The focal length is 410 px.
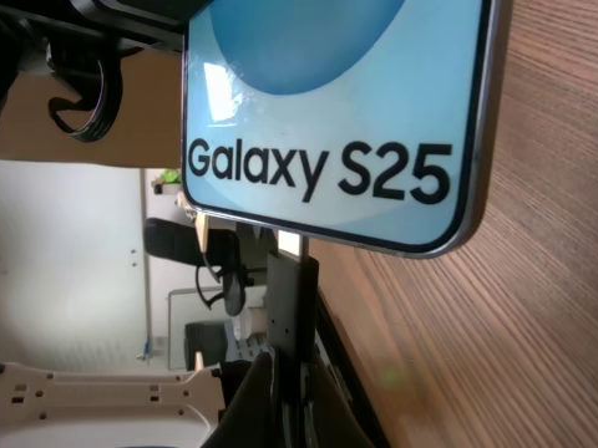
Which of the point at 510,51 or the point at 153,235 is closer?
the point at 510,51

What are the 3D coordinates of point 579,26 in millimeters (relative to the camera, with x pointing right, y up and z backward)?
(150, 105, -216)

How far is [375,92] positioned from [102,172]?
9.173 ft

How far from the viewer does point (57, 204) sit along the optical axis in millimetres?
2581

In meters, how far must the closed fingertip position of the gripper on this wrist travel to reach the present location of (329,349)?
0.417

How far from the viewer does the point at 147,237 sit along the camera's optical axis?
101.45 inches

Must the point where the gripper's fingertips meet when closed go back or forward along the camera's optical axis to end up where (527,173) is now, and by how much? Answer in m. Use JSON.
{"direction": "forward", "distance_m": 0.154}

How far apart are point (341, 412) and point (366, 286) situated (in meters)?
0.381

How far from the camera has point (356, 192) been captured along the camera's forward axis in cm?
6.9

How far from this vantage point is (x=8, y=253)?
2.683 m

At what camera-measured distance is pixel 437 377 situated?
336 mm

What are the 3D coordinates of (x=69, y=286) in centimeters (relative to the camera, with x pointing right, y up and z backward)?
(-167.1, -45.7, -288.5)

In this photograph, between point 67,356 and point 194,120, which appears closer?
point 194,120

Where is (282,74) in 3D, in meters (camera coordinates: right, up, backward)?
(-0.003, 0.028, -0.076)

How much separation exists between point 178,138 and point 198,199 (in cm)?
75.2

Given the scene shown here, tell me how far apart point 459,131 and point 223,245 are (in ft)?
8.221

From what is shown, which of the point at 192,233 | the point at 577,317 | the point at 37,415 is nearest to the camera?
the point at 577,317

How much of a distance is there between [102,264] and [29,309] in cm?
66.6

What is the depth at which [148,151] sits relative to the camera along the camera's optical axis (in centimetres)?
80.2

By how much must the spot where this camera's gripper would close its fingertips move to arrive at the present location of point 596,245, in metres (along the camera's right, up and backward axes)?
(0.158, 0.023, -0.119)

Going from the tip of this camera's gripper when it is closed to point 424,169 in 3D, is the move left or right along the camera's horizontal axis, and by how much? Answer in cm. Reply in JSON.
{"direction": "right", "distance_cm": 2.1}

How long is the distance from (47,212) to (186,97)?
9.761 ft

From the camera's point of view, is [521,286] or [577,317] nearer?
[577,317]

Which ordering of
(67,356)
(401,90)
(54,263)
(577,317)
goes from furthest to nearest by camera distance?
(67,356) → (54,263) → (577,317) → (401,90)

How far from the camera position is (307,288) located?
0.090 meters

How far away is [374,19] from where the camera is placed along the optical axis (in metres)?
0.064

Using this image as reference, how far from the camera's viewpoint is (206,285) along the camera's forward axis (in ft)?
9.840
